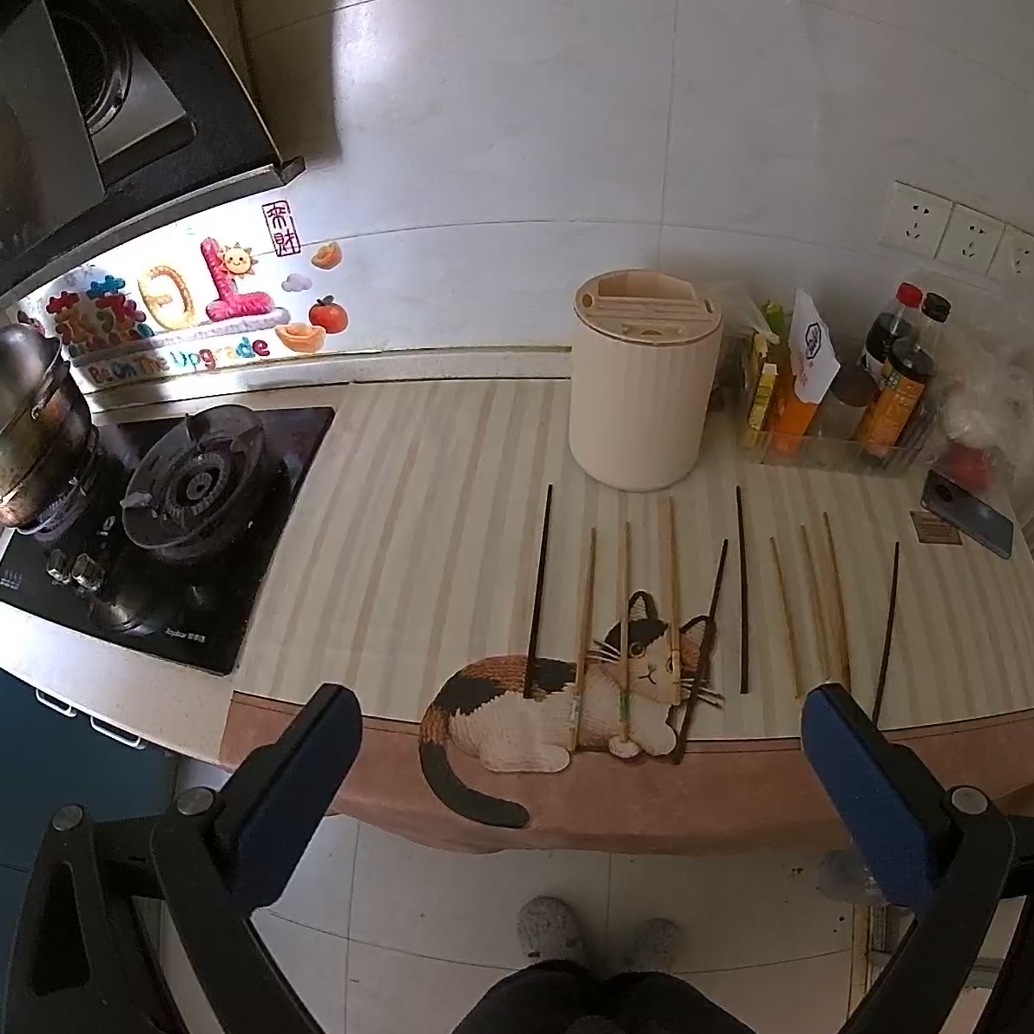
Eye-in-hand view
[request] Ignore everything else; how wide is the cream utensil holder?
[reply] 0.13 m
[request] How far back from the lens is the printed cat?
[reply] 0.42 m
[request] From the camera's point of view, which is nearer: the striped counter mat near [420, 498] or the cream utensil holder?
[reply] The cream utensil holder
